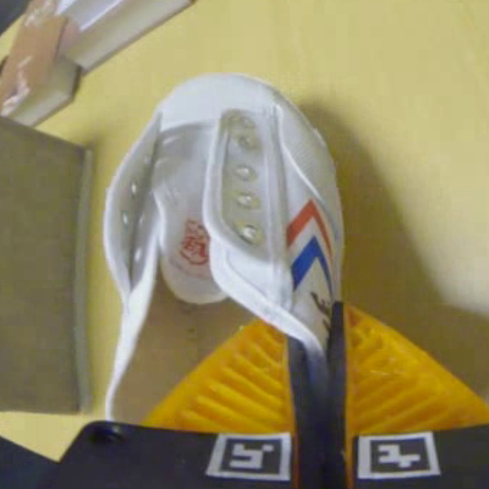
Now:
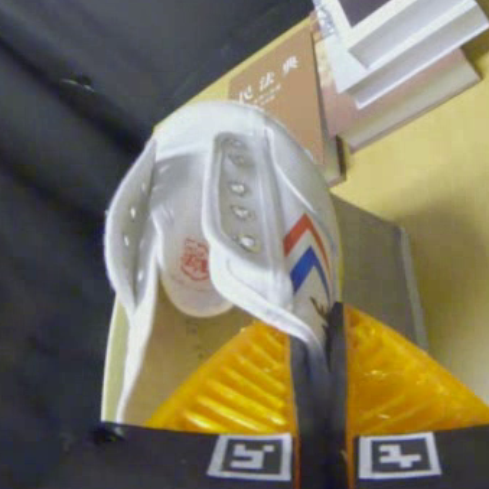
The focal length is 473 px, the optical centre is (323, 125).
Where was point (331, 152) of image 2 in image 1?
[66, 74]
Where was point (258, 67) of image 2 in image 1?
out of view
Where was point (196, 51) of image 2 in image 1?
out of view
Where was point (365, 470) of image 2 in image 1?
on the gripper
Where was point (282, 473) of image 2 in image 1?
on the gripper
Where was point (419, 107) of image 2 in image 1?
[127, 32]
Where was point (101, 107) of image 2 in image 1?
out of view
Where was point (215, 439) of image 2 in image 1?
on the gripper
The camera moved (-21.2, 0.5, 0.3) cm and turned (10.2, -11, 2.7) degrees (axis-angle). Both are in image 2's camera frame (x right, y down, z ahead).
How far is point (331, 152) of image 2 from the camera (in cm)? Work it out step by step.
Same point in image 1: (66, 74)
Lens distortion: too large to triangulate
Depth by eye ≈ 51.3 cm
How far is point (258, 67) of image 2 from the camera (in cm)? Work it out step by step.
Same point in image 1: out of view, so can't triangulate
Depth by eye ≈ 70.4 cm
